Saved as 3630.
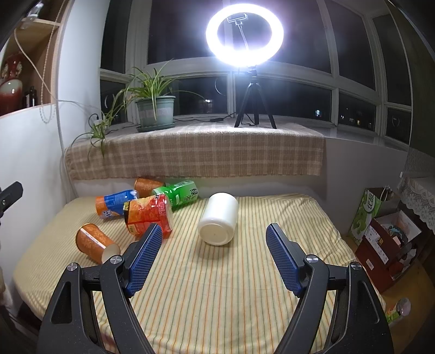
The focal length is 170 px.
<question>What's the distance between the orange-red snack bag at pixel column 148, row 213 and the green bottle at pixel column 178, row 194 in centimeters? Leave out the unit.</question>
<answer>12.5</answer>
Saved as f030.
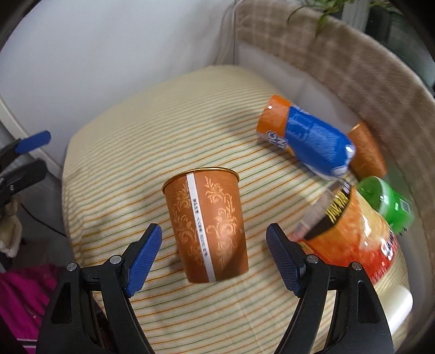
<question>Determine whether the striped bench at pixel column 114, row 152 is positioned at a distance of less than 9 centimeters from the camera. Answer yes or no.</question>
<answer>no</answer>
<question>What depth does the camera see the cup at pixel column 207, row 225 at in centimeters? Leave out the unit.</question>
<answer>11.1</answer>
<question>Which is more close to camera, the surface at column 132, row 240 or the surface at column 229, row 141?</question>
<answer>surface at column 132, row 240</answer>
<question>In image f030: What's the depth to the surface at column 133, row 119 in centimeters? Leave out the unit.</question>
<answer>25.3</answer>
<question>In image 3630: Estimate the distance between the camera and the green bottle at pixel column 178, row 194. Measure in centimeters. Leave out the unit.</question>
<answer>42.0</answer>
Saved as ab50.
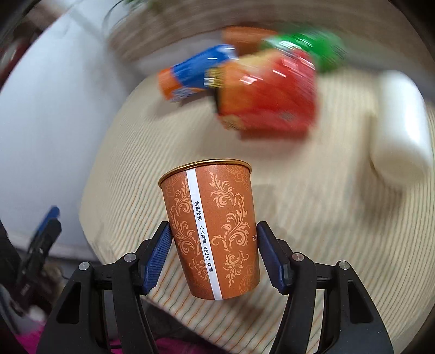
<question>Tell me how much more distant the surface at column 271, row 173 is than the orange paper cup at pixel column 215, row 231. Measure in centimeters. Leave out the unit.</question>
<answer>5.0</answer>
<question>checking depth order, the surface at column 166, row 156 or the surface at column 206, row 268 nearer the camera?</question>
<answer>surface at column 206, row 268</answer>
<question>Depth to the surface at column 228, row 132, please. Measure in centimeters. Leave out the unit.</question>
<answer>16.6</answer>
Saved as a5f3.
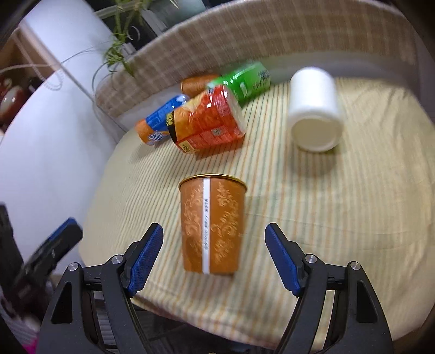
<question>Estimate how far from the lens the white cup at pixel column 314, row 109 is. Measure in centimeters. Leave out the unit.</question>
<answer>13.2</answer>
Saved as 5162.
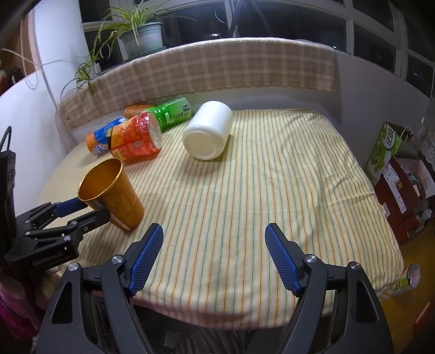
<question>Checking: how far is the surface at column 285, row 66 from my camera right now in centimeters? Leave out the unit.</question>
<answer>30.5</answer>
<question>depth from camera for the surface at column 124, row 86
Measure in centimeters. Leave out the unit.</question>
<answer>36.3</answer>
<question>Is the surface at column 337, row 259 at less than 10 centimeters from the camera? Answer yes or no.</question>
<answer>no</answer>
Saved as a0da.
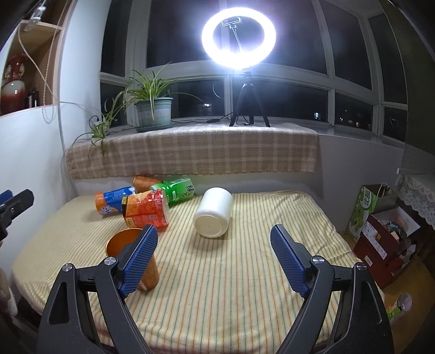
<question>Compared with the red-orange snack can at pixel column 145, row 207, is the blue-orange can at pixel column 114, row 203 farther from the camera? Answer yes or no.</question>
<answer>yes</answer>
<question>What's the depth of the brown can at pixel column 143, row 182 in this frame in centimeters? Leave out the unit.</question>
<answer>46.0</answer>
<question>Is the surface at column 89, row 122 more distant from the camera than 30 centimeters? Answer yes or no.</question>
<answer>yes</answer>
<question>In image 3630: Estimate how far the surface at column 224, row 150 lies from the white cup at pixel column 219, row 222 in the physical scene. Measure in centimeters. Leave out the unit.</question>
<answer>21.9</answer>
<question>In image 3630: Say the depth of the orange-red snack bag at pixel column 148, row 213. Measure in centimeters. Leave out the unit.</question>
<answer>30.5</answer>
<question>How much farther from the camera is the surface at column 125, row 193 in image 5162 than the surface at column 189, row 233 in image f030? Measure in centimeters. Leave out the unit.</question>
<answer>6.3</answer>
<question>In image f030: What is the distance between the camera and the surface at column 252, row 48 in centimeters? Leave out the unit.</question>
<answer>30.2</answer>
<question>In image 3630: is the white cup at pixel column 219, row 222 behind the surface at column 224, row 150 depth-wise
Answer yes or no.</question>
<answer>no</answer>
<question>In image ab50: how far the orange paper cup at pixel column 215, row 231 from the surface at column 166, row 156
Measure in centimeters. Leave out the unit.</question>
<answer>13.5</answer>
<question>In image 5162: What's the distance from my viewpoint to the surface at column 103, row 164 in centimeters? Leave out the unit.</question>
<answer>18.8</answer>
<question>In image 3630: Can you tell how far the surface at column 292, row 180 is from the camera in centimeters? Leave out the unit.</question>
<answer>47.9</answer>
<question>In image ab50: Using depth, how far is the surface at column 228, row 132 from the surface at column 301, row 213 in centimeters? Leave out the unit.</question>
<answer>10.5</answer>
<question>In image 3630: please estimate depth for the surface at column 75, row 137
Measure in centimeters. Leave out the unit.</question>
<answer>51.1</answer>
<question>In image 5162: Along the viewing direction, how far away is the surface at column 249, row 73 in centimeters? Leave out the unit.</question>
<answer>33.3</answer>
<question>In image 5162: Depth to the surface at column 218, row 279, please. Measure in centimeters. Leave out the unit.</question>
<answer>15.2</answer>
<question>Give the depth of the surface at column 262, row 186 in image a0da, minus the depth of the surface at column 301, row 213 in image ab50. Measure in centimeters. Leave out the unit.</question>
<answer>39.1</answer>
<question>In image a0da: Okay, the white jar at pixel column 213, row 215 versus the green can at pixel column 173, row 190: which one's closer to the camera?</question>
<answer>white jar</answer>
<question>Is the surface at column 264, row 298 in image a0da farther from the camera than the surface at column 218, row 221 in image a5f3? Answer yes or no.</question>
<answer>yes</answer>
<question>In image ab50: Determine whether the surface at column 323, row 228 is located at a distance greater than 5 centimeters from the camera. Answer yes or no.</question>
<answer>yes</answer>
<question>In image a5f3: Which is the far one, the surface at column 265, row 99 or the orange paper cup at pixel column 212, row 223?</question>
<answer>surface at column 265, row 99</answer>
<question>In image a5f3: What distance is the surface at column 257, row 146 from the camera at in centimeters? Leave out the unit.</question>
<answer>22.3</answer>
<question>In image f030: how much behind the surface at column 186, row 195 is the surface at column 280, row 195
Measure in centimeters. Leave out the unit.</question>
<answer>6.4</answer>
